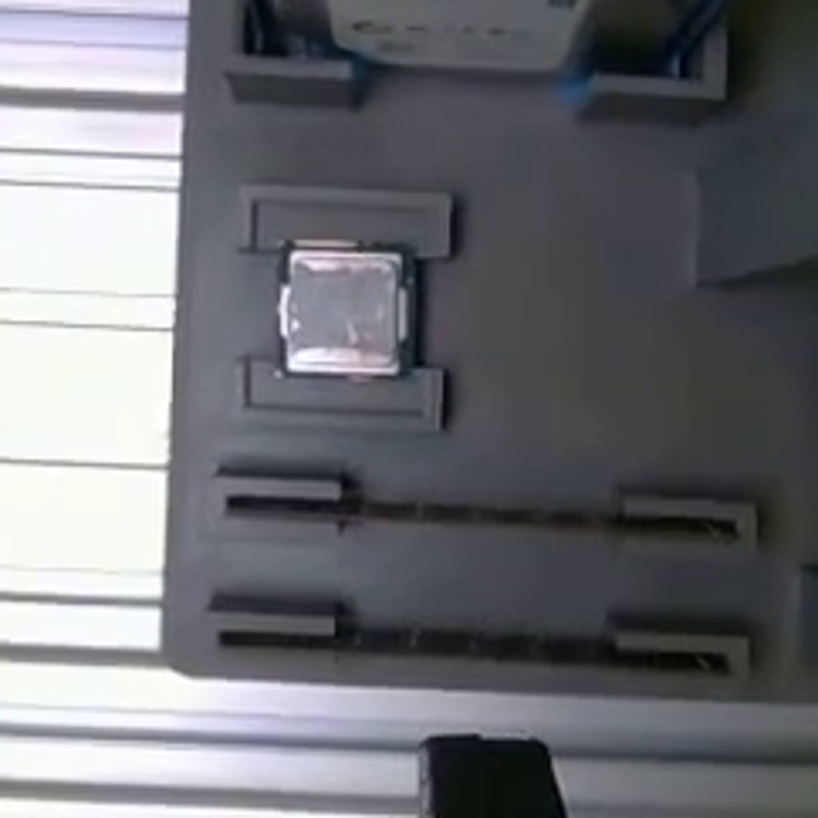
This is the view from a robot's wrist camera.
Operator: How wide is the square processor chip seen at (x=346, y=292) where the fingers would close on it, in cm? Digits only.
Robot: 3.5
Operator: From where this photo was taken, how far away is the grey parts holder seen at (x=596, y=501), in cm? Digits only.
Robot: 36.8
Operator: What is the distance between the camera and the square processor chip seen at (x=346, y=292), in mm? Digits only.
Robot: 355
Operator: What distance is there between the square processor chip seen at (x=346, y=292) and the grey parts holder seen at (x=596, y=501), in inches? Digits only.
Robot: 3.5
